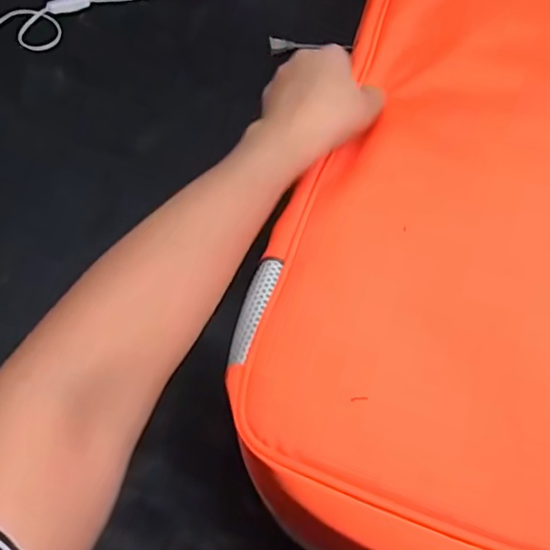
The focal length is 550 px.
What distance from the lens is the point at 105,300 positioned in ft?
0.92

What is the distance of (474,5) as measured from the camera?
0.46 metres

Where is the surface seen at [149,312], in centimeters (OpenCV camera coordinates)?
(-6.5, 1.9, 28.7)

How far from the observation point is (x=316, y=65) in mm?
371

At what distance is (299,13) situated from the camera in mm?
799

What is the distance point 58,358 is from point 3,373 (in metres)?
0.02

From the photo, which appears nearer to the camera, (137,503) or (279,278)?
(279,278)

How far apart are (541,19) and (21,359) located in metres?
0.45

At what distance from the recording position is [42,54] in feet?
2.29

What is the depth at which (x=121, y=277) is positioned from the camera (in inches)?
11.30

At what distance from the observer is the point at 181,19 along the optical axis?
2.505 feet

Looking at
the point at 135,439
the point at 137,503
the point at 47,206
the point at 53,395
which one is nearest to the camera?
the point at 53,395

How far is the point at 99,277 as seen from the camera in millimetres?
286

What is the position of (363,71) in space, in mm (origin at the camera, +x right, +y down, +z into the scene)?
(71, -165, 437)

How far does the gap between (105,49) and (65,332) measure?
57.2 cm

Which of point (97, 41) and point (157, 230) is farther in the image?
point (97, 41)

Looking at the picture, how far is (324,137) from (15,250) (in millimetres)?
407

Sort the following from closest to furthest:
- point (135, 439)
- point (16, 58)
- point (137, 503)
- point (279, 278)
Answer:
point (135, 439), point (279, 278), point (137, 503), point (16, 58)

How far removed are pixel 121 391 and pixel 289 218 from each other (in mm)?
156

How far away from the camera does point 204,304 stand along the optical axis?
12.39 inches

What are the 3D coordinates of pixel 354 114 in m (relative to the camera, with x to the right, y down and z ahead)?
(0.056, -0.112, 0.379)
